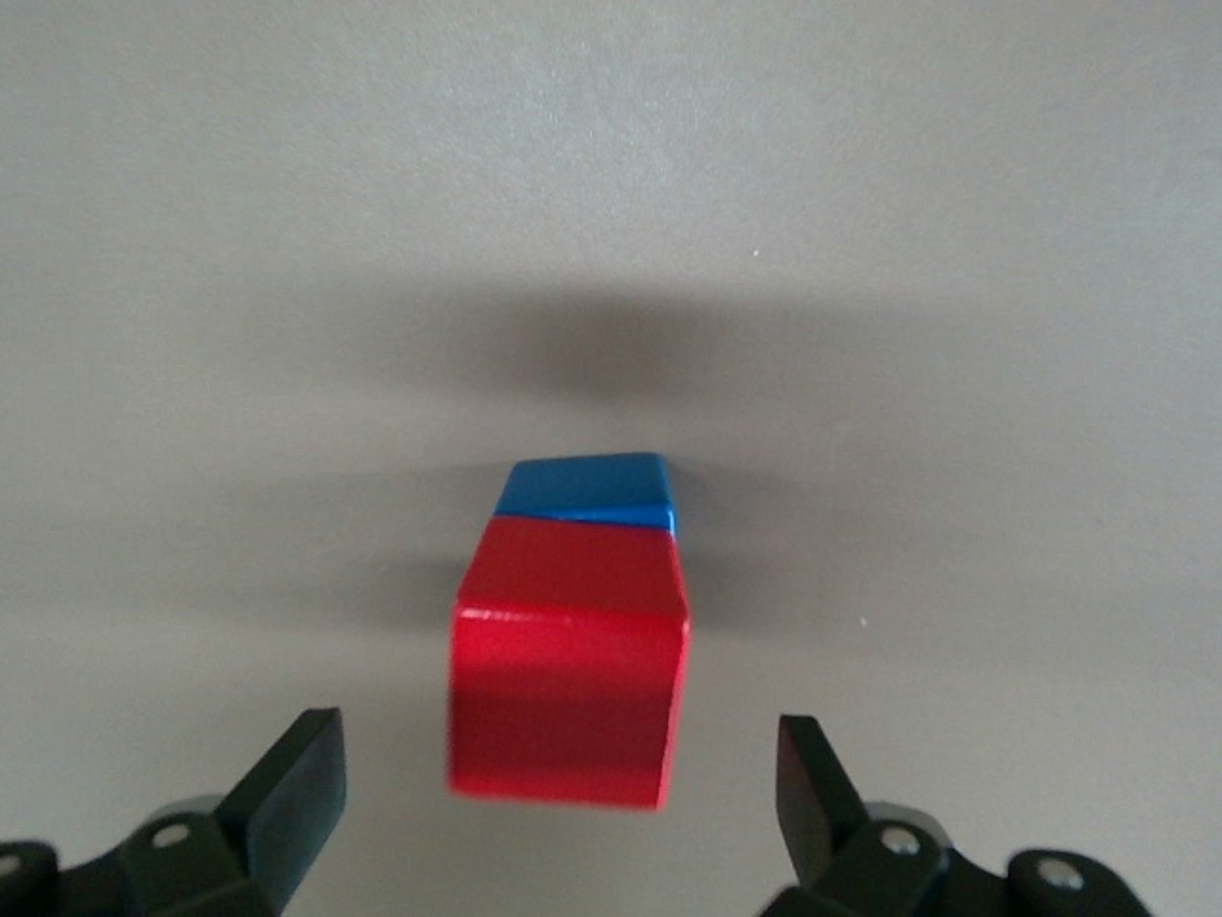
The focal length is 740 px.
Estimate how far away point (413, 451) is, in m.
0.236
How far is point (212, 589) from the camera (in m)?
0.250
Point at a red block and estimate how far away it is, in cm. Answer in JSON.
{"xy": [569, 610], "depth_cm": 13.3}
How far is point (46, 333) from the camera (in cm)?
22.3
